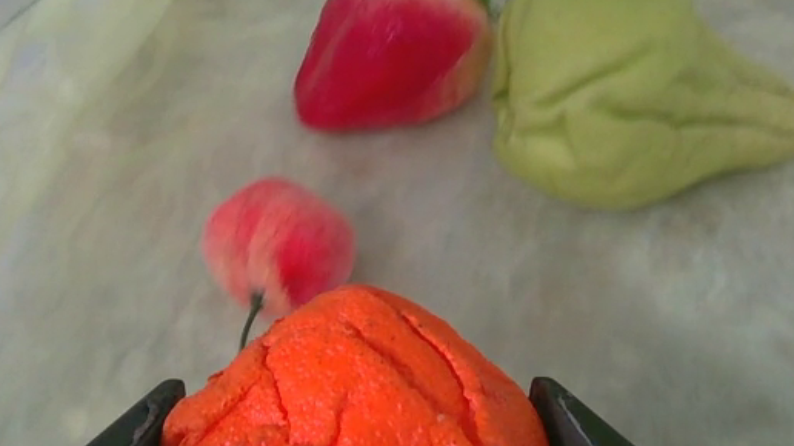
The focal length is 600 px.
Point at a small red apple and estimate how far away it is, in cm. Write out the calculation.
Position in the image: (279, 240)
Edge pixels: (215, 276), (337, 212)
Size in pixels = √((337 - 215)² + (276 - 212)²) = 138 px
True size ≈ 4.0 cm
Distance = focal length · true size / size in pixels = 600 · 4.0 / 138 = 17.4 cm
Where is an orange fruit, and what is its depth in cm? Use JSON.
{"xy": [363, 431], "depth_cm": 7.4}
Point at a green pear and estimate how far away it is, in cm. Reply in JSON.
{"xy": [633, 85], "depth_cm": 14.1}
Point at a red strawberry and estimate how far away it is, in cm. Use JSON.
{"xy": [394, 40], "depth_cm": 18.6}
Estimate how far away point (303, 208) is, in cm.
16.9
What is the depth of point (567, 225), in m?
0.18
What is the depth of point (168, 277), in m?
0.20
